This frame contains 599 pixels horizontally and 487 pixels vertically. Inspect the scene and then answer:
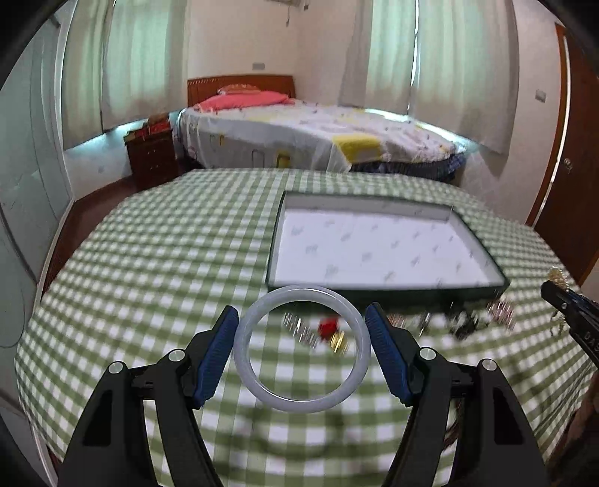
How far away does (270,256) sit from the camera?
248mm

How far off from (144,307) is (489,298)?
0.453 meters

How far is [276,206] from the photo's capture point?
0.405 metres

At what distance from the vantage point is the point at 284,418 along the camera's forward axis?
14.9 centimetres

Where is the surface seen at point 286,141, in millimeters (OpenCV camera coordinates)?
(-59, -384, 744)

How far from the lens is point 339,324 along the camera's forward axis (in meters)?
0.221

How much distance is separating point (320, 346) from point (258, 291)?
0.094 meters

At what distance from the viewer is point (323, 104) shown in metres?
2.229

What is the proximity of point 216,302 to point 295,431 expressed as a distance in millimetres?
157

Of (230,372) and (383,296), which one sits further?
(383,296)

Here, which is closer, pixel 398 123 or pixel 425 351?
pixel 425 351

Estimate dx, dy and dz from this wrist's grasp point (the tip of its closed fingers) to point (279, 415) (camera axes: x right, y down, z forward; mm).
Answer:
(-19, 98, 20)

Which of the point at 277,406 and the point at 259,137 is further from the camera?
the point at 259,137

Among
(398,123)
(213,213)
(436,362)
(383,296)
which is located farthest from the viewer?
(398,123)

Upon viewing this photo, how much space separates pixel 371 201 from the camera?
15.16 inches

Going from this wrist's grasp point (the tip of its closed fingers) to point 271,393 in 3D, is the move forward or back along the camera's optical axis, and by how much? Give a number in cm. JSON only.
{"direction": "back", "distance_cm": 3.6}

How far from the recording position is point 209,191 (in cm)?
45.5

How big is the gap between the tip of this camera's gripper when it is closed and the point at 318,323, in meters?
0.103

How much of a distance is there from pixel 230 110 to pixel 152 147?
0.766 m

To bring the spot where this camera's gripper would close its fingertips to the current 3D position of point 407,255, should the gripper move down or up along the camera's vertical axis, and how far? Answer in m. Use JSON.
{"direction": "up", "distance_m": 0.028}

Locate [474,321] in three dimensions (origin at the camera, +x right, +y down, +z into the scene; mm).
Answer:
(206, 85, 210)

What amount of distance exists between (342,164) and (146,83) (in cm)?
221.0

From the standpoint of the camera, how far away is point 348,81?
5.848ft

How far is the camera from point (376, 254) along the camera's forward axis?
0.311m

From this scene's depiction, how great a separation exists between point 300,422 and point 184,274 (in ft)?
0.723

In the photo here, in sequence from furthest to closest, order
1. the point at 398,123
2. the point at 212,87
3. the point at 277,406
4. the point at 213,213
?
the point at 212,87
the point at 398,123
the point at 213,213
the point at 277,406

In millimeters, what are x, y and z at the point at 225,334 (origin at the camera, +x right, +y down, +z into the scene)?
(-35, 37, 94)
